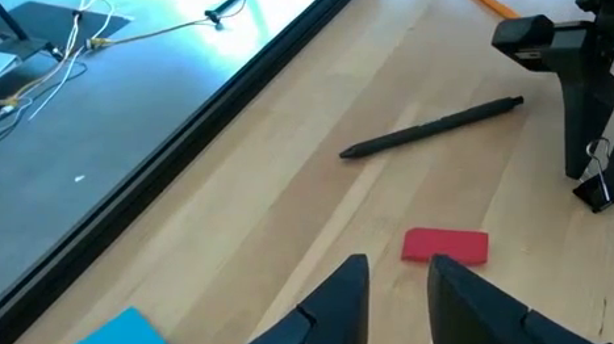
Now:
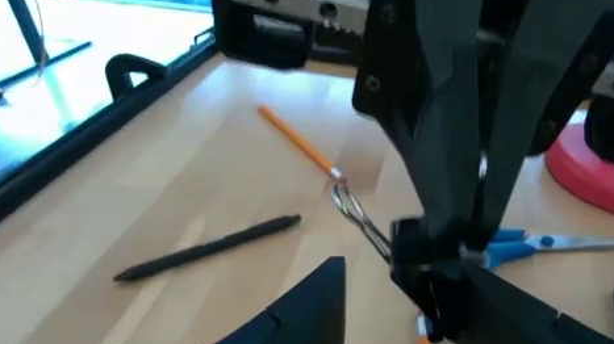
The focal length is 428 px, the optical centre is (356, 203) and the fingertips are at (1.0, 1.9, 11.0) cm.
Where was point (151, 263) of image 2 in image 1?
[373, 142]
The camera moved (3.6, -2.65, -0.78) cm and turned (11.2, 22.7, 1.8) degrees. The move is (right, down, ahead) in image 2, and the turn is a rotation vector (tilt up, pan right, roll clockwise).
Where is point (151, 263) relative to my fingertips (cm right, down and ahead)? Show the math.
In image 1: (373, 142)
Lens distortion: small
Corrected for the turn = (373, 142) rotated by (-11.2, -22.7, -1.8) degrees = (196, 228)
Shift in x = 196 - 151 = 45 px
Pixels from centre = 196 - 356 = -160 px
Depth = (focal length * move right - pixels from centre * move ahead) / shift = (428 * 3.6 - (-160) * (-0.78)) / 45 = (1540.8 - 124.8) / 45 = 1416 / 45 = 31.5 cm
Right of the camera = (x - centre x) * depth / focal length = (151 - 356) * 31.5 / 428 = -15.1 cm
Down from the camera = (y - centre y) * depth / focal length = (263 - 203) * 31.5 / 428 = 4.4 cm
From the fingertips = (right, down, depth) - fingertips = (-15.1, 4.4, 31.5) - (1.0, 1.9, 11.0) = (-16.1, 2.5, 20.5) cm
If I closed now, would that point be between the fingertips? no
